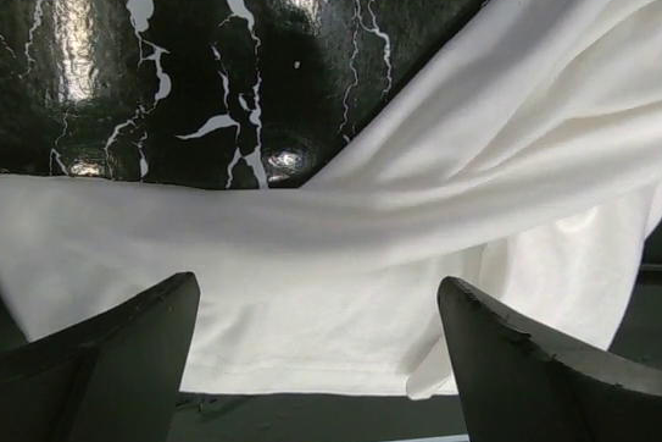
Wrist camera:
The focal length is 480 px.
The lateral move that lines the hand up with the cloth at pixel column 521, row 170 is 3.4 in right.
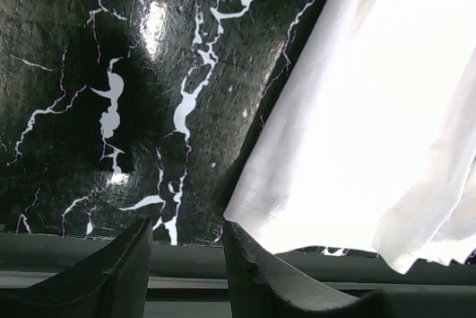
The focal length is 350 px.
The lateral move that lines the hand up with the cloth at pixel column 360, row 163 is 4.0 in right.
